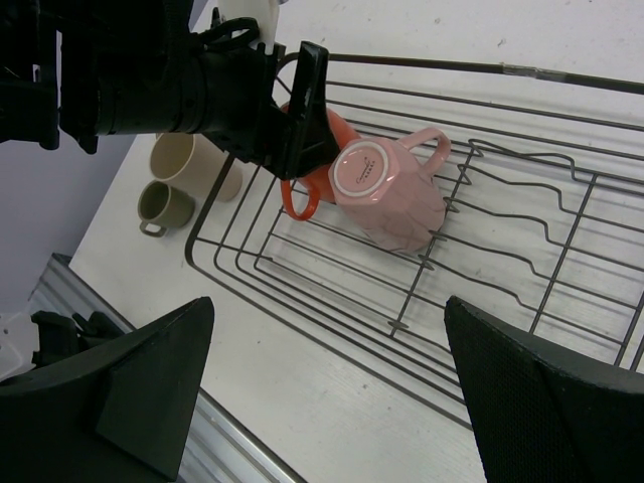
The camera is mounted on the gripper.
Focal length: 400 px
Operator: Depth reading at the surface at (591,429)?
Robot: 6.4 cm
Operator: how much further back is the surface at (260,332) compared to the surface at (608,88)
Robot: 11.2 cm
Operator: Say the depth of the surface at (608,120).
Robot: 35.7 cm
Operator: From where this photo was taken, how far away is the surface at (203,445)?
Robot: 47.1 cm
Operator: Does the surface at (413,343) appear closer to the camera than the surface at (0,255) in this picture? (Y/N)
Robot: Y
Operator: Say how far the surface at (608,88) is from the surface at (260,332).
Robot: 43.9 cm
Operator: Length of the straight line joining the surface at (608,120) and the surface at (591,429)?
Robot: 39.0 cm
